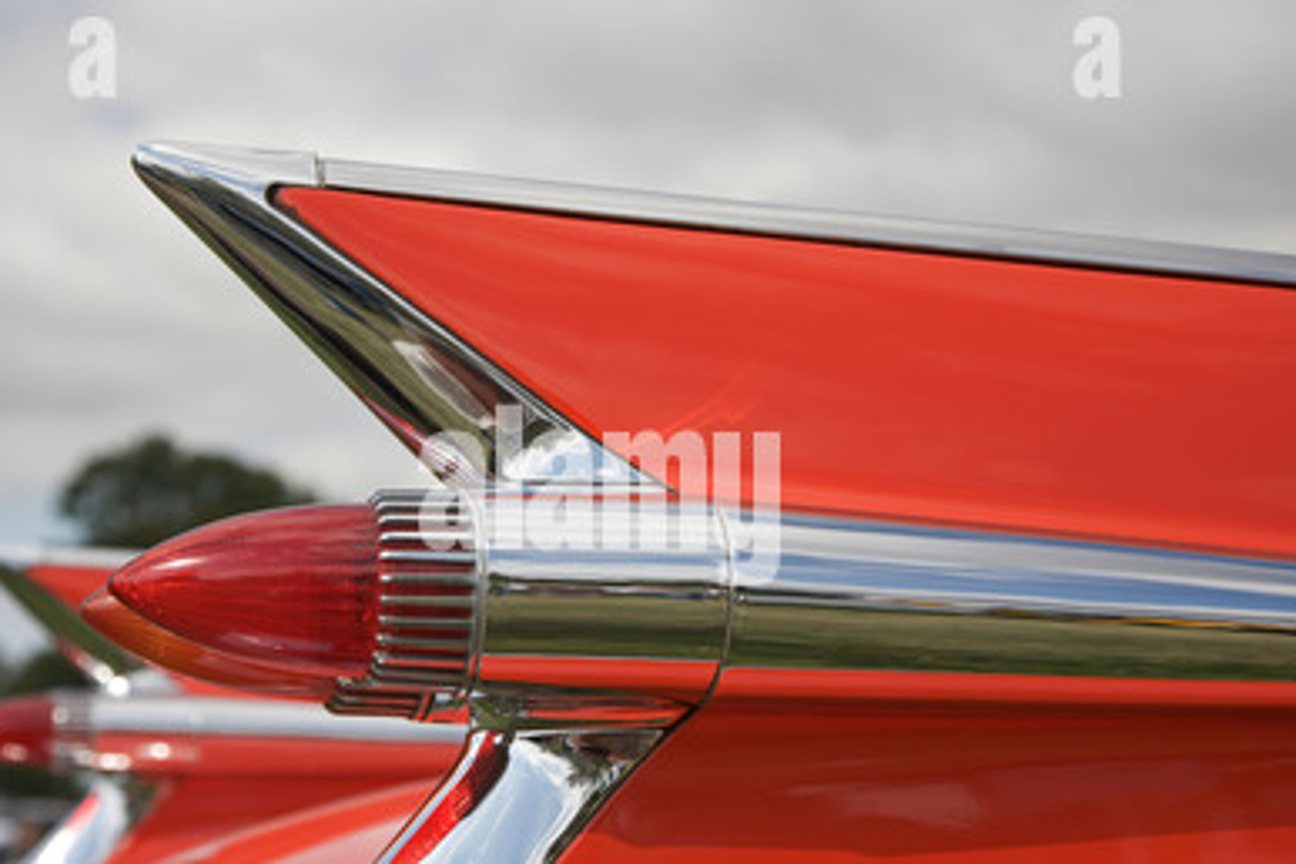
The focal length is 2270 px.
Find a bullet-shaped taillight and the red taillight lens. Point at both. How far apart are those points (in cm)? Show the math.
Bullet-shaped taillight: pixel (433, 607), depth ~ 103.4 cm
Red taillight lens: pixel (269, 591), depth ~ 104.2 cm
Gap across the image ~ 7.6 cm
Depth gap = 104.2 - 103.4 = 0.8 cm
Straight-line distance = sqrt(gap across the image**2 + depth gap**2) = sqrt(7.6**2 + 0.8**2) = 7.6 cm
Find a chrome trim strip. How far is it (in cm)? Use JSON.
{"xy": [370, 326], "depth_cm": 109.1}
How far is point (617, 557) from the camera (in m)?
1.043
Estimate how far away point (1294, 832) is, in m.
1.159
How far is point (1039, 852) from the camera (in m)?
1.130
